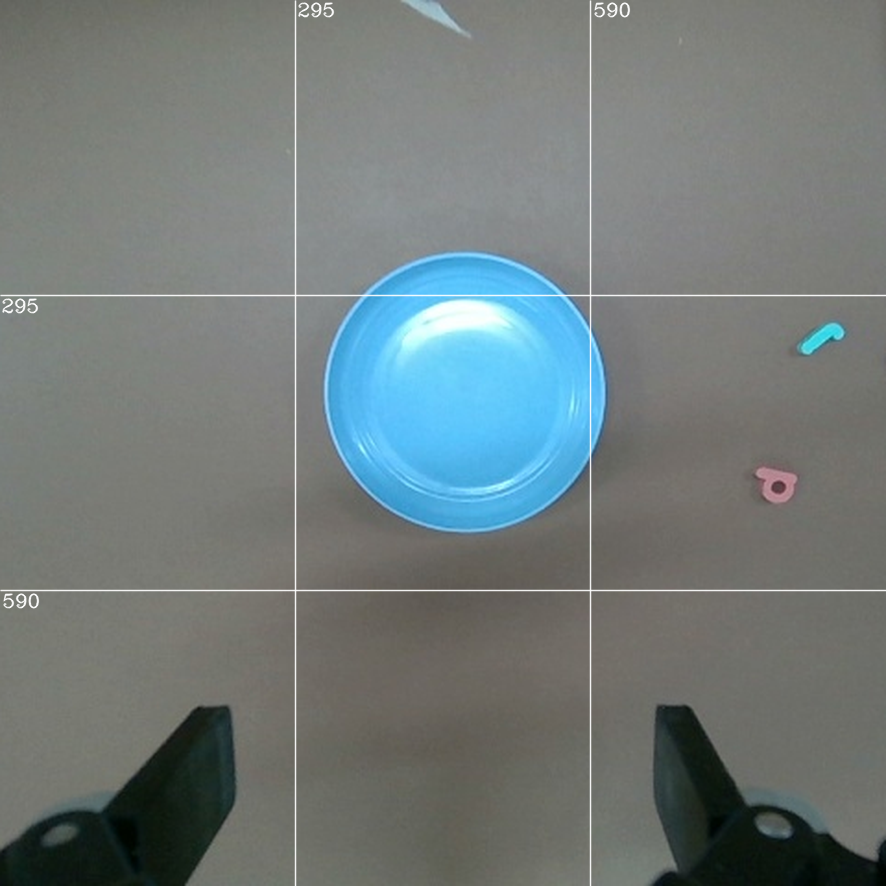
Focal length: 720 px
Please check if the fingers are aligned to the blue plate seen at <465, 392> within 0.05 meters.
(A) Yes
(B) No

(B) No

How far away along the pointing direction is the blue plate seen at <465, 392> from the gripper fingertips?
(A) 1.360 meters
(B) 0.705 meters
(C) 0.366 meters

(C) 0.366 meters

